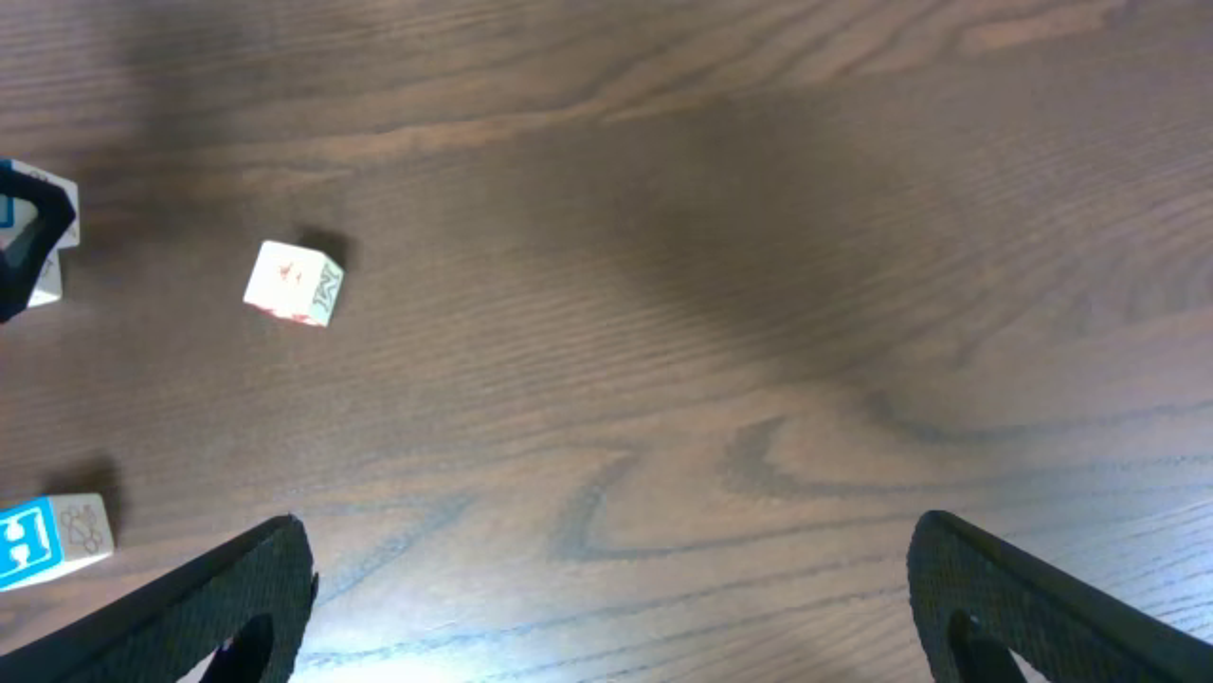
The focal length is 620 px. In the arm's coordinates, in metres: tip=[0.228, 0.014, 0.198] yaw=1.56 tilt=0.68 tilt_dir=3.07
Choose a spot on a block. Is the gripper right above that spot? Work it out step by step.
Block: at (296, 277)
Spot straight below the gripper: (579, 517)
Offset right in the picture ≈ -0.134 m
Offset up in the picture ≈ 0.107 m
Picture right, in the arm's axes = (cos(yaw), sin(yaw)) = (cos(1.56), sin(1.56)) = (0.011, 1.000)
Picture up, in the arm's axes = (-sin(yaw), cos(yaw)) = (-1.000, 0.011)
Move = offset right · picture right + offset up · picture up = -0.134 · (0.011, 1.000) + 0.107 · (-1.000, 0.011) = (-0.108, -0.133) m
Target = tip + move = (0.228, 0.014) + (-0.108, -0.133) = (0.120, -0.119) m
Distance to move = √((-0.108)² + (-0.133)²) = 0.171 m
Lined up (within 0.02 m)? 0.171 ≥ 0.02, so no
